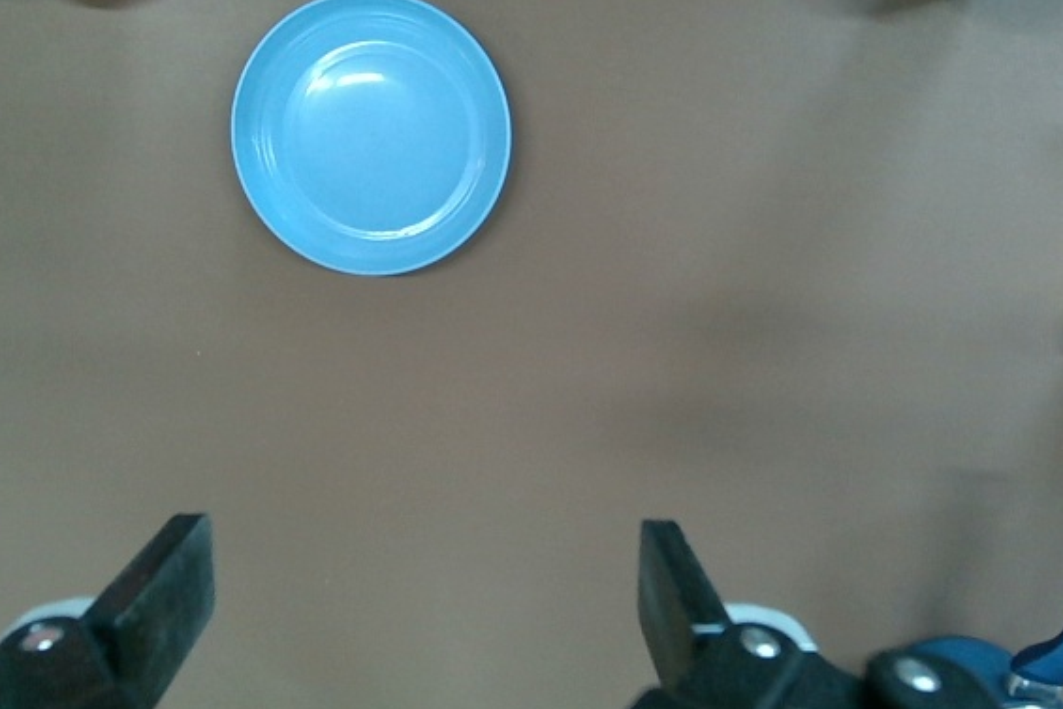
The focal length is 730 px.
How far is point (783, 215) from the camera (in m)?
0.541
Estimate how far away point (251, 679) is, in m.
0.628
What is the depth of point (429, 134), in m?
0.533
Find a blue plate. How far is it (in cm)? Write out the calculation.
Position in the image: (373, 134)
Endpoints: (230, 133), (512, 133)
Size in the image = 512 - 230 = 282 px
Real size ≈ 20.2 cm
Depth = focal length · real size / size in the image = 730 · 20.2 / 282 = 52.3 cm
